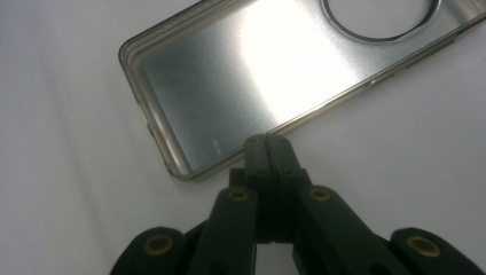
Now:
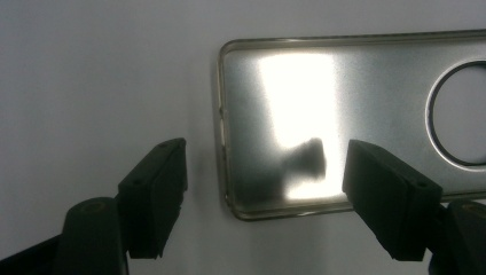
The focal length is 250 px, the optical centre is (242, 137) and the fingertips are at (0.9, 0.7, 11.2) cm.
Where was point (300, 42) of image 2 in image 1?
[184, 17]
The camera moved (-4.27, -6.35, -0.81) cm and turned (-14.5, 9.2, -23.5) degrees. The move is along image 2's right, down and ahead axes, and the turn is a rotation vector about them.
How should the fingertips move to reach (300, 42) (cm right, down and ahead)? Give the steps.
Match in image 1: (184, 17)
Lens distortion: small
Without the rotation = (184, 17) rotated by (14.5, -9.2, 23.5) degrees = (206, -106)
Disparity in y = -106 - 42 = -148 px
Pixels from centre = -106 - 137 = -243 px
Depth = (focal length * move down - pixels from centre * move ahead) / disparity = (250 * (-6.35) - (-243) * (-0.81)) / (-148) = (-1587.5 - 196.83) / (-148) = -1784.33 / (-148) = 12.1 cm
Right of the camera = (x - centre x) * depth / focal length = (300 - 242) * 12.1 / 250 = 2.8 cm
Down from the camera = (y - centre y) * depth / focal length = (42 - 137) * 12.1 / 250 = -4.6 cm
From the fingertips = (right, down, depth) - fingertips = (2.8, -4.6, 12.1) - (0.9, 0.7, 11.2) = (1.9, -5.3, 0.9) cm
Between the fingers? no
